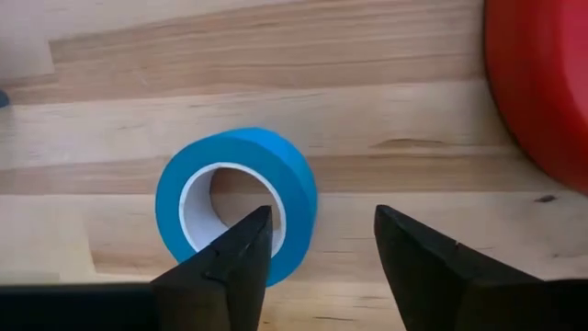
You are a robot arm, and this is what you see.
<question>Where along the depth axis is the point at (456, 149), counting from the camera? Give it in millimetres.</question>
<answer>117 mm</answer>
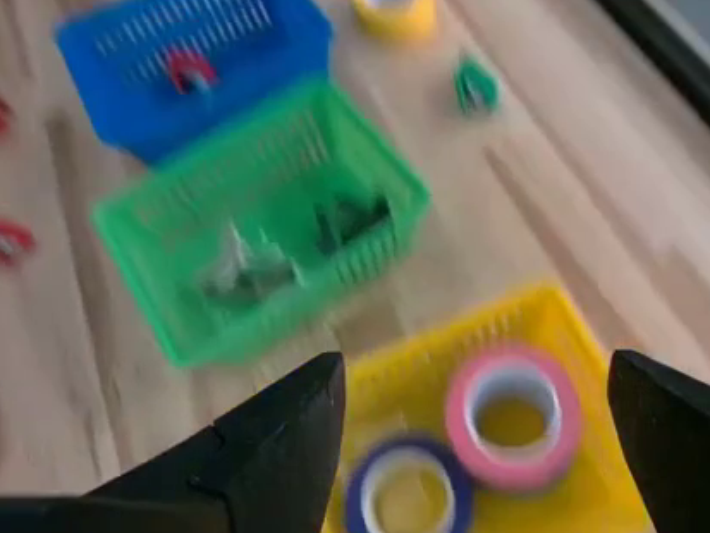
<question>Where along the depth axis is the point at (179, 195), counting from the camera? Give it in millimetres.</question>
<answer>339 mm</answer>
